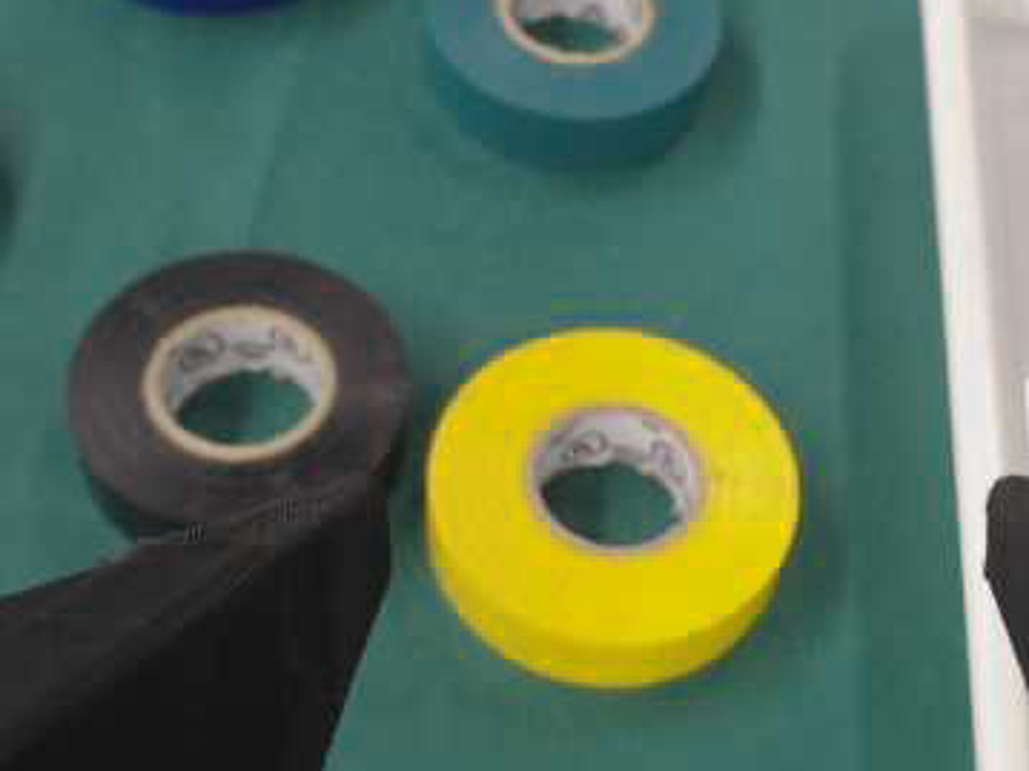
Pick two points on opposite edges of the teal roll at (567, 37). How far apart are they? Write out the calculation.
Actual size ≈ 6.9 cm
Edge pixels: (428, 37), (720, 37)
Size in the image = 720 - 428 = 292 px
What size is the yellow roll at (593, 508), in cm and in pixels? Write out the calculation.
Actual size ≈ 7.3 cm
Edge pixels: (428, 508), (798, 508)
Size in the image = 798 - 428 = 370 px
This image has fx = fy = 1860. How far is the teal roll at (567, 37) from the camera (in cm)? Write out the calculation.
Depth = focal length · actual size / size in the image = 1860 · 6.9 / 292 = 44.0 cm
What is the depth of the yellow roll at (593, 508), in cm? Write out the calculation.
Depth = focal length · actual size / size in the image = 1860 · 7.3 / 370 = 36.7 cm
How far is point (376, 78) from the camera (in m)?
0.44
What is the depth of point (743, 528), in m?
0.37
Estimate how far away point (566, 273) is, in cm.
41.8
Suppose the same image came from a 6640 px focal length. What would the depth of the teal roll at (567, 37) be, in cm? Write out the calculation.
Depth = focal length · actual size / size in the image = 6640 · 6.9 / 292 = 156.9 cm
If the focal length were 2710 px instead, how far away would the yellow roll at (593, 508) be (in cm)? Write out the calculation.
Depth = focal length · actual size / size in the image = 2710 · 7.3 / 370 = 53.5 cm
